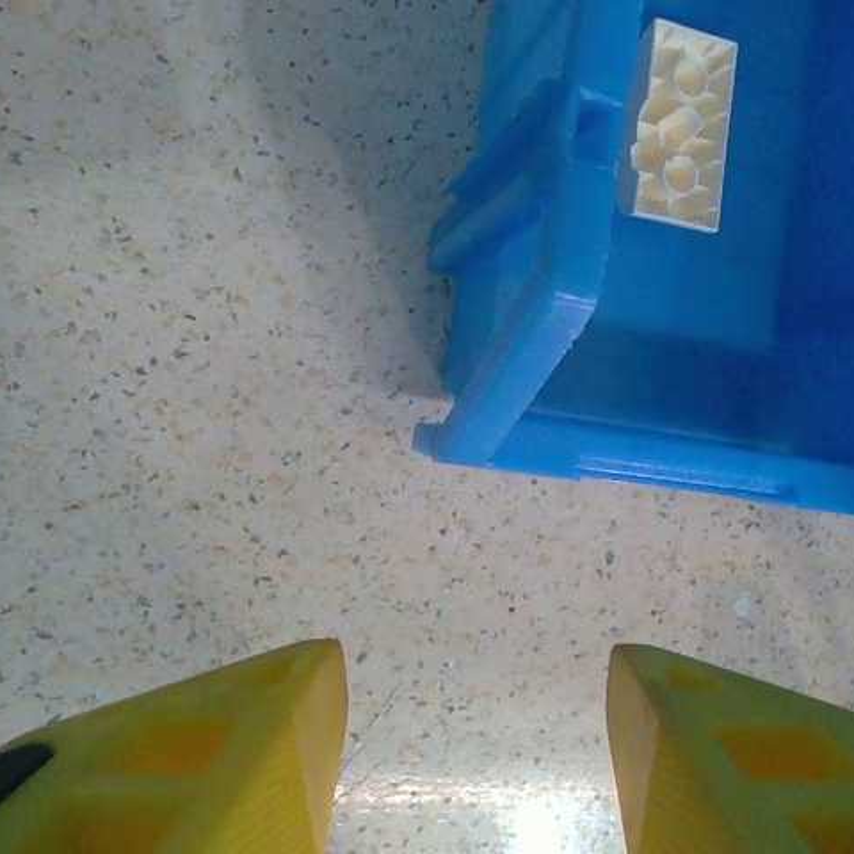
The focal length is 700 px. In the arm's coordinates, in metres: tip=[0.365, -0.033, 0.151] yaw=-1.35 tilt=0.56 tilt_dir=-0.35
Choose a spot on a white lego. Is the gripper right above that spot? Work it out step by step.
White lego: pixel (680, 123)
Going straight down, the gripper lands at: (339, 527)
Offset right in the picture ≈ 0.108 m
Offset up in the picture ≈ 0.134 m
Picture right, in the arm's axes = (cos(yaw), sin(yaw)) = (cos(-1.35), sin(-1.35)) = (0.219, -0.976)
Picture up, in the arm's axes = (-sin(yaw), cos(yaw)) = (0.976, 0.219)
Move = offset right · picture right + offset up · picture up = 0.108 · (0.219, -0.976) + 0.134 · (0.976, 0.219) = (0.154, -0.076) m
New position = tip + move = (0.365, -0.033) + (0.154, -0.076) = (0.519, -0.109) m
Length of the move = √(0.154² + (-0.076)²) = 0.172 m
Lined up (within 0.02 m)? 0.172 ≥ 0.02, so no
